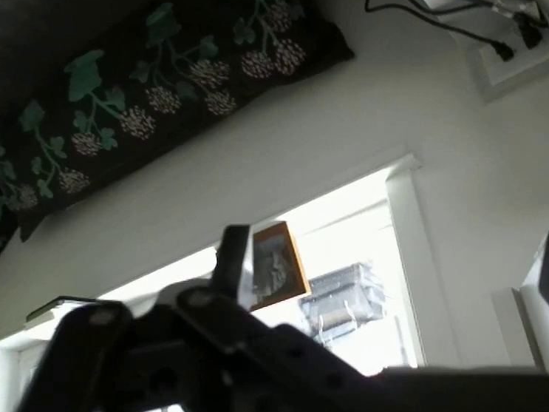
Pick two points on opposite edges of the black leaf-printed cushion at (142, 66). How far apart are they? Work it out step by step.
True span ≈ 31.0 cm
Edges: (118, 23), (184, 141)
Span in pixels = √((184 - 118)² + (141 - 23)²) = 135 px
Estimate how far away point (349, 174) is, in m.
1.015
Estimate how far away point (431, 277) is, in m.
0.868
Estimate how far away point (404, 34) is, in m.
1.053
